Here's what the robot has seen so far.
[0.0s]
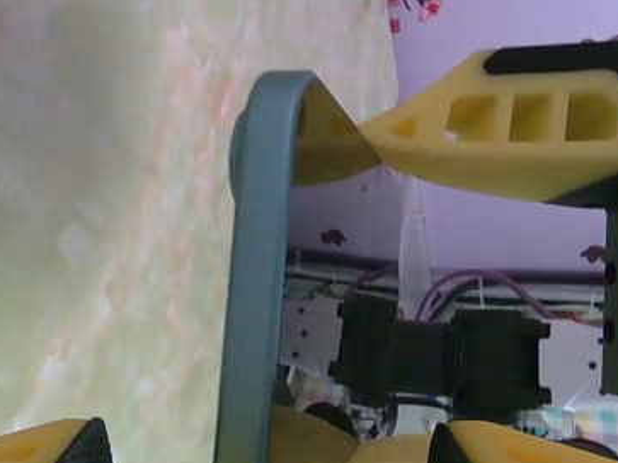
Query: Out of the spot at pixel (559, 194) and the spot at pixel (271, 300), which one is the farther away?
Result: The spot at pixel (559, 194)
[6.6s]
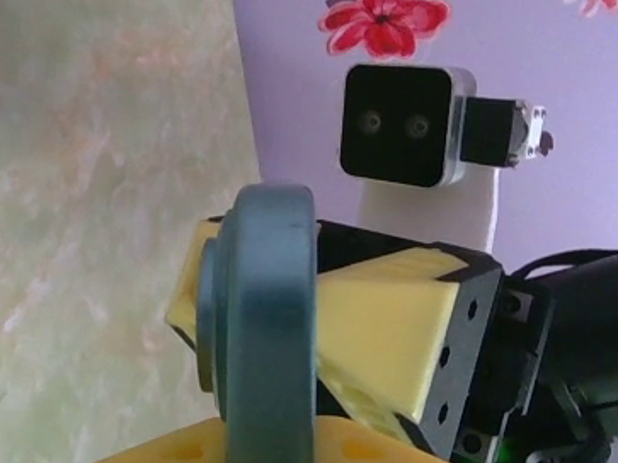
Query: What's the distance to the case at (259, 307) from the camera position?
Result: Approximately 5.9 centimeters
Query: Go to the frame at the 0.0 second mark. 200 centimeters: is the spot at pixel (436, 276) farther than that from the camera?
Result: No
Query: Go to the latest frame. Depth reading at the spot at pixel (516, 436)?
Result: Approximately 29.5 centimeters
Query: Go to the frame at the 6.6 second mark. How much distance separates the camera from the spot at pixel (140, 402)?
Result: Approximately 41.6 centimeters
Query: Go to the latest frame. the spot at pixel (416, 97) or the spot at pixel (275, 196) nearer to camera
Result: The spot at pixel (275, 196)
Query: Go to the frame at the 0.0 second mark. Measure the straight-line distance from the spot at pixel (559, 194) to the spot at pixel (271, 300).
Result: Approximately 10.7 centimeters
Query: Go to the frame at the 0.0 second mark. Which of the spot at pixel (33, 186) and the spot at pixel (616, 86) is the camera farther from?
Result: The spot at pixel (33, 186)
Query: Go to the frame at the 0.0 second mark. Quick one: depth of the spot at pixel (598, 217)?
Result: Approximately 83.7 centimeters
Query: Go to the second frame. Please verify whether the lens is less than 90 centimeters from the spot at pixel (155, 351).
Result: Yes
